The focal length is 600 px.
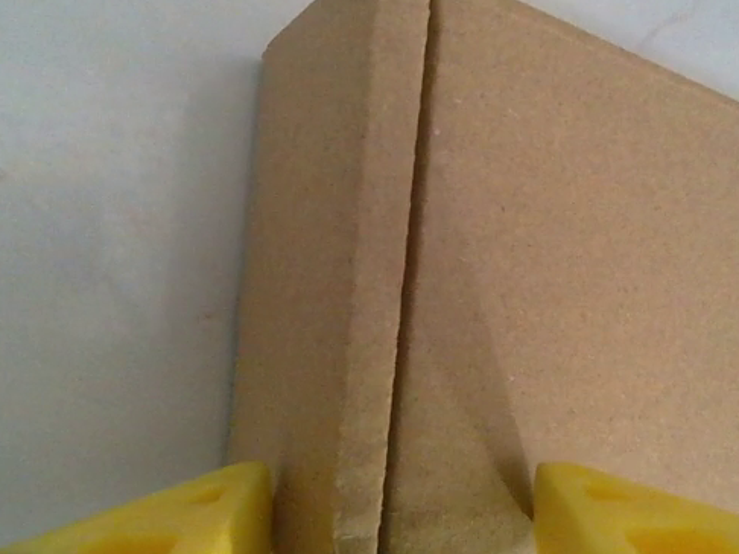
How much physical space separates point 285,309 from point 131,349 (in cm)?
3.4

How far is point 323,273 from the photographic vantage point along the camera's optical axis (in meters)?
0.085

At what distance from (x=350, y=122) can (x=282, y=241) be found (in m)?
0.027

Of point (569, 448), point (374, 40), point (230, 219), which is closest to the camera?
point (374, 40)

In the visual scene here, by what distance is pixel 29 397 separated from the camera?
0.104 m

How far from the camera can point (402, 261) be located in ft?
0.264

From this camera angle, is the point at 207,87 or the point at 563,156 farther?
the point at 207,87

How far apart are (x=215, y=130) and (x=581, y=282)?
0.074 meters

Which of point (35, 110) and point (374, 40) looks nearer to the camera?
point (374, 40)

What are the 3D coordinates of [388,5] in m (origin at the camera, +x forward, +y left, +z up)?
(0.077, -0.002, 0.035)

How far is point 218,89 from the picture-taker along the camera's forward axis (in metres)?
0.116

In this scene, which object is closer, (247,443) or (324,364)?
(324,364)

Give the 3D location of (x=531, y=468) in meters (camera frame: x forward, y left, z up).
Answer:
(0.095, -0.026, -0.031)

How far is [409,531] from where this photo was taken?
0.084 metres

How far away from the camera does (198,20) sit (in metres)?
0.114

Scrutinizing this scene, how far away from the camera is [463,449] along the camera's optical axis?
0.288 feet

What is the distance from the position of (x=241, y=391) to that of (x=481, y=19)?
0.251ft

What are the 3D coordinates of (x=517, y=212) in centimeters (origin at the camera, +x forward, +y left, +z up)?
(9.0, -2.3, 1.0)

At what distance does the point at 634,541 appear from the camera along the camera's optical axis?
2.71 inches

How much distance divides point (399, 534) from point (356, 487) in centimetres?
1.1

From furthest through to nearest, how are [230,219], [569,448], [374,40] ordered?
[230,219]
[569,448]
[374,40]

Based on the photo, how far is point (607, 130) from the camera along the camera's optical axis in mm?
99
